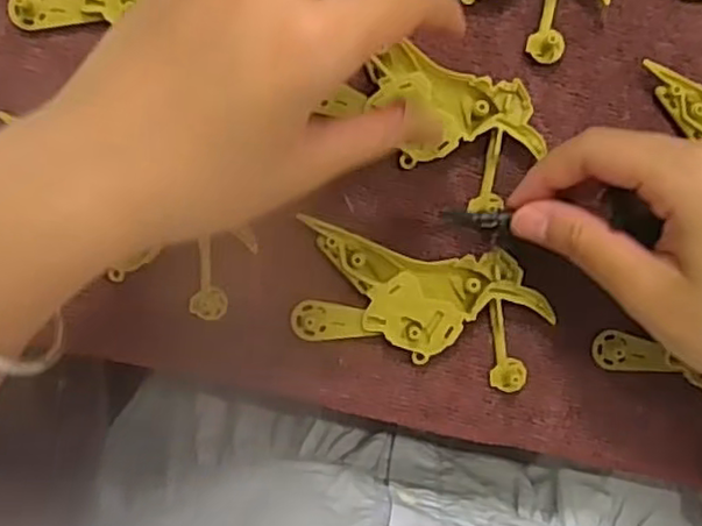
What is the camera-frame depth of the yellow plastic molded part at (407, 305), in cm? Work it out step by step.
Opposite edges: (324, 256), (556, 318)
Physical size parallel to the image plane ~ 9.7 cm
Size in the image = sqrt((556 - 324)**2 + (318 - 256)**2) = 240 px
Focal length ~ 750 px
Distance from the camera = focal length * physical size / size in the image = 750 * 9.7 / 240 = 30.3 cm
